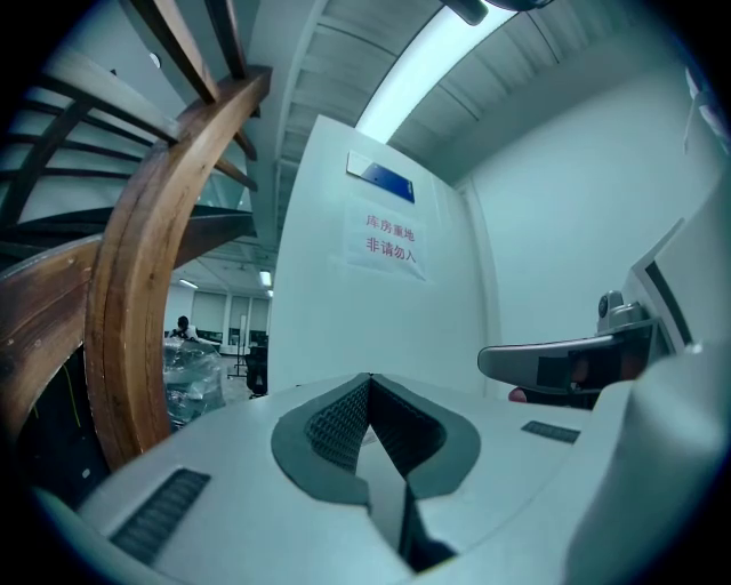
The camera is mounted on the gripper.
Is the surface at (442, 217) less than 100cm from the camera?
yes
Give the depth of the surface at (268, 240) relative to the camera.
198.3cm
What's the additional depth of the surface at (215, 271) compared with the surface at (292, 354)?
244.1cm
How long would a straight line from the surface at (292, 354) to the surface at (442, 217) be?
73.1cm
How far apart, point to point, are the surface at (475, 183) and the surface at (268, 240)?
222.2cm
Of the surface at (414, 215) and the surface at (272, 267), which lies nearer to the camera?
the surface at (414, 215)
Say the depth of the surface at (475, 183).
79.3cm
